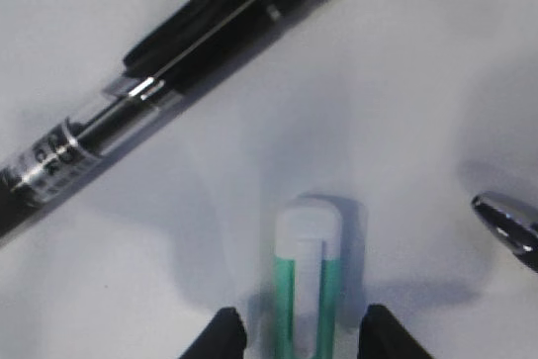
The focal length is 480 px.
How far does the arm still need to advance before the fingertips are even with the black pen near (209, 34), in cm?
0.9
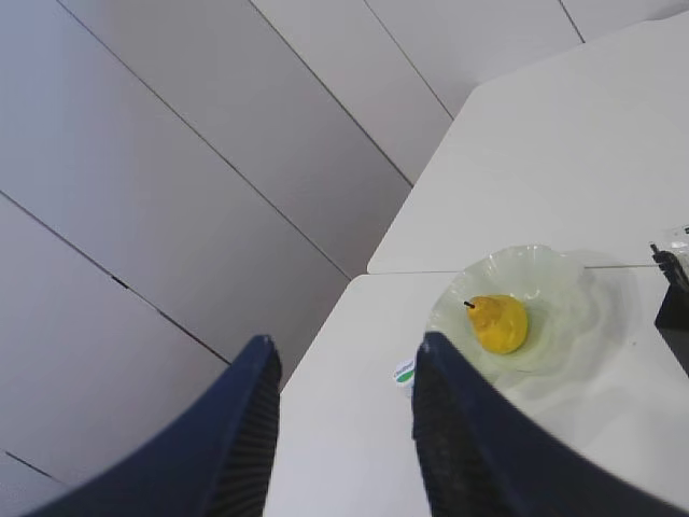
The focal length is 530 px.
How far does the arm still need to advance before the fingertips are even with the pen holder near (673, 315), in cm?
28.5
